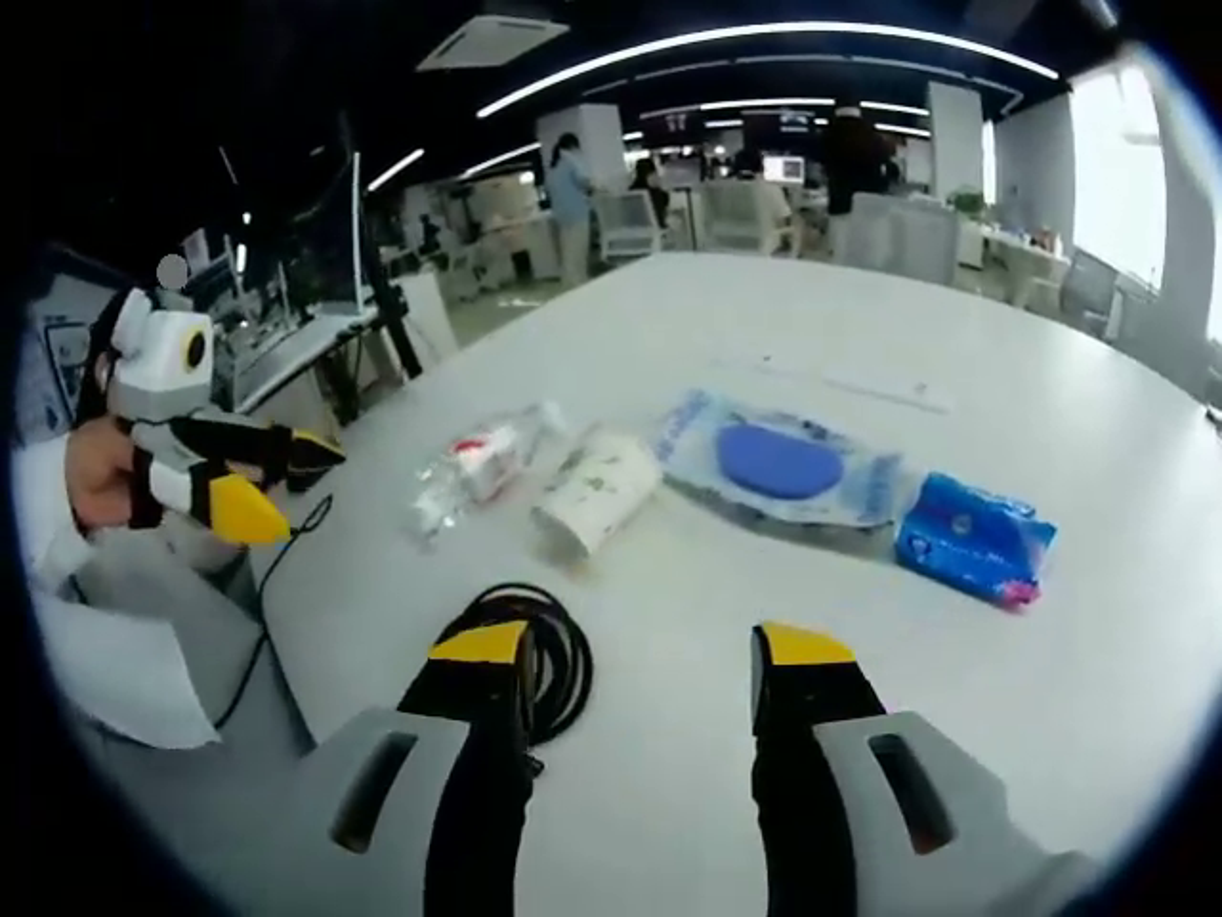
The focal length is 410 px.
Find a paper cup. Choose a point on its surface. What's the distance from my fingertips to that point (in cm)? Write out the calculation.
Where the fingertips would meet: at (665, 611), depth ≈ 12.8 cm
Paper cup: at (608, 476), depth ≈ 27.2 cm
Forward = object depth − fingertip depth = 27.2 − 12.8 = 14.4 cm
Right of the fingertips ≈ -2.7 cm
Down from the fingertips ≈ -3.5 cm
Distance = √(forward² + right² + down²) = √(14.4² + (-2.7)² + (-3.5)²) = 15.1 cm
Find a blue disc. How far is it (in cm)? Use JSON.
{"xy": [770, 463], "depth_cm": 31.1}
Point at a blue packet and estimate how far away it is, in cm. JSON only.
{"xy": [974, 539], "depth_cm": 21.0}
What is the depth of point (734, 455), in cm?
32.6
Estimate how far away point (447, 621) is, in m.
0.249
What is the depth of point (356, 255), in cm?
41.8
